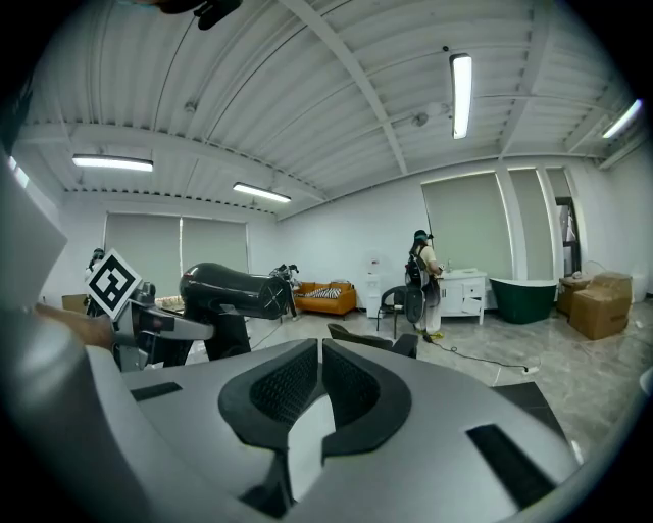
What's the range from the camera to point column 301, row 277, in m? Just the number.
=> 4.00
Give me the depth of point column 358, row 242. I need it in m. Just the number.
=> 3.15
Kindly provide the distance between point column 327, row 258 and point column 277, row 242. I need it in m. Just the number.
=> 1.75
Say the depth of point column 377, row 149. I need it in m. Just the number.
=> 2.02
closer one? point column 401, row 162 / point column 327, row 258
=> point column 401, row 162
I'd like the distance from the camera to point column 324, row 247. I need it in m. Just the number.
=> 3.58
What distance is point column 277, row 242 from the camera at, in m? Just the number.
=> 4.41
